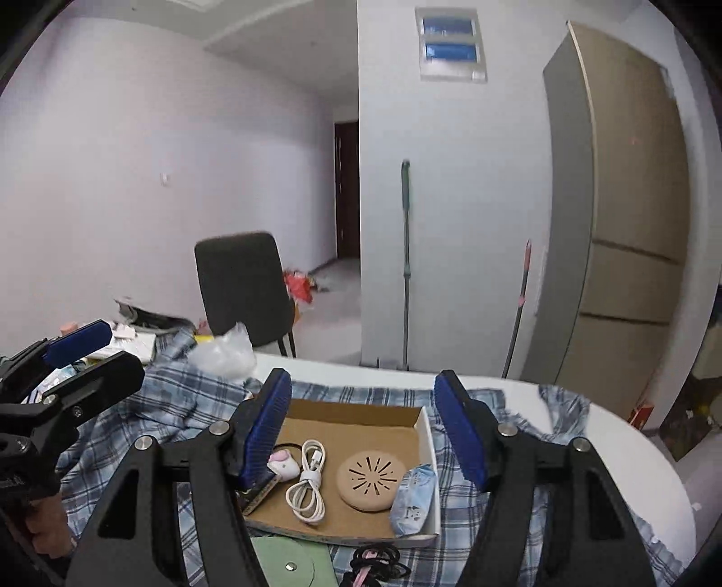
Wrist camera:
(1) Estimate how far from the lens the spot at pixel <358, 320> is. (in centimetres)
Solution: 244.8 centimetres.
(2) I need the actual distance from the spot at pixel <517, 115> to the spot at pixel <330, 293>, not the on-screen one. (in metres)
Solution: It's about 2.488 metres.
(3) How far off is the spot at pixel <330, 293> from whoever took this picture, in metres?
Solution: 3.036 metres.
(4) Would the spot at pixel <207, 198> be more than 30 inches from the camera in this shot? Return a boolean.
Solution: True
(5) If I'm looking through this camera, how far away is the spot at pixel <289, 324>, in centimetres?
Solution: 132.9 centimetres from the camera.
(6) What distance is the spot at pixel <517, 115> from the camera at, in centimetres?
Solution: Approximately 92.4 centimetres.
